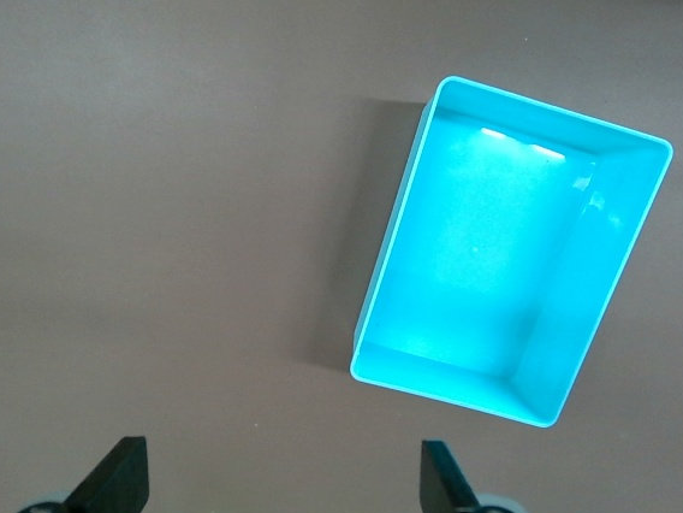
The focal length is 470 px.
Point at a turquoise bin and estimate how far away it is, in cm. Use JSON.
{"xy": [526, 195], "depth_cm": 55.5}
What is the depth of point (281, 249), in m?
0.574
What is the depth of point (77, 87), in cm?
53.2
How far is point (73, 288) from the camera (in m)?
0.586
